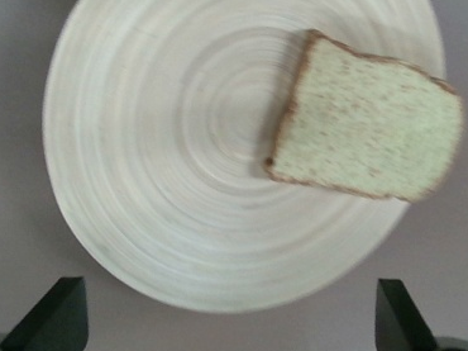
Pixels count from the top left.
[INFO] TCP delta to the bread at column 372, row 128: Right: 9.7cm, up: 3.8cm and forward: 22.5cm
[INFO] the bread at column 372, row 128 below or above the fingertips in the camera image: Above
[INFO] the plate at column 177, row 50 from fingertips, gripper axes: Left: 4.8cm, up: 9.6cm and forward: 18.3cm
